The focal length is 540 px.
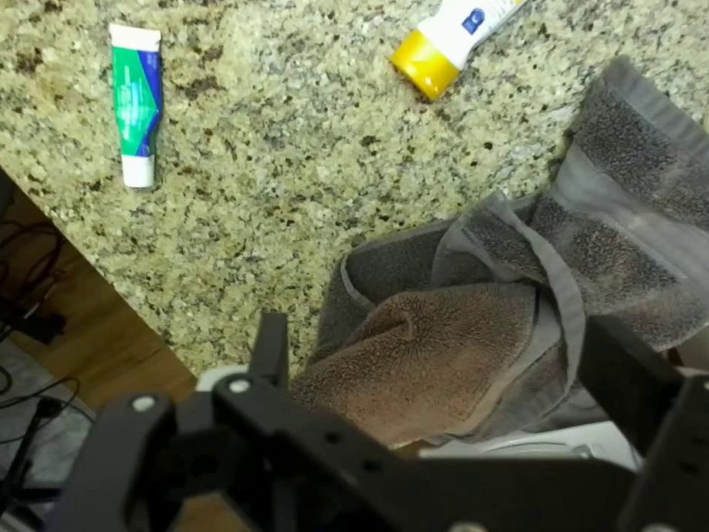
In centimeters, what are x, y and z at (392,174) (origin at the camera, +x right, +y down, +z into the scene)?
(3.0, -7.4, 43.7)

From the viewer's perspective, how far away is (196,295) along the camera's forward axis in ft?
1.65

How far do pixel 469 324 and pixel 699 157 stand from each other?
18.9cm

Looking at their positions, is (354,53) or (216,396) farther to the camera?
(354,53)

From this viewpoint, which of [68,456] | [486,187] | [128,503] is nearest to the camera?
[128,503]

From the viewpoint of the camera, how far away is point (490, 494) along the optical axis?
0.09 metres

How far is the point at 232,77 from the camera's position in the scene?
0.41m

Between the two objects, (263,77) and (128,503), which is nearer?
(128,503)

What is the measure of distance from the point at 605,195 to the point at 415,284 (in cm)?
16.2

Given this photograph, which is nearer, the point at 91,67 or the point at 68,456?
the point at 91,67

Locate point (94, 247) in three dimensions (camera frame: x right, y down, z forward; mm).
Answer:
(-234, -16, 480)

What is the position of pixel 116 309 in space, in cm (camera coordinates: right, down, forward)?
(-70.0, 12.9, 157.0)

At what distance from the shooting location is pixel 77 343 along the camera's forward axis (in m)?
1.63

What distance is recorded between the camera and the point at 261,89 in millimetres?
409

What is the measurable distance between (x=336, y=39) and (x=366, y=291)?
0.668ft

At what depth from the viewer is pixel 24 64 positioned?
405mm

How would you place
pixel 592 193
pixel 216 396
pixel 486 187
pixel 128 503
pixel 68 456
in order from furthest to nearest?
pixel 68 456
pixel 486 187
pixel 592 193
pixel 216 396
pixel 128 503

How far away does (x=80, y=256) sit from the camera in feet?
4.91

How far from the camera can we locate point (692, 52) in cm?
38.9

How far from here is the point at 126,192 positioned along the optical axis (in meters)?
0.45

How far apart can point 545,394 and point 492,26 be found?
28.8 cm

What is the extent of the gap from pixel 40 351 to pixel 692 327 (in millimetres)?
1748

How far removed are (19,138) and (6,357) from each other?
1.52m
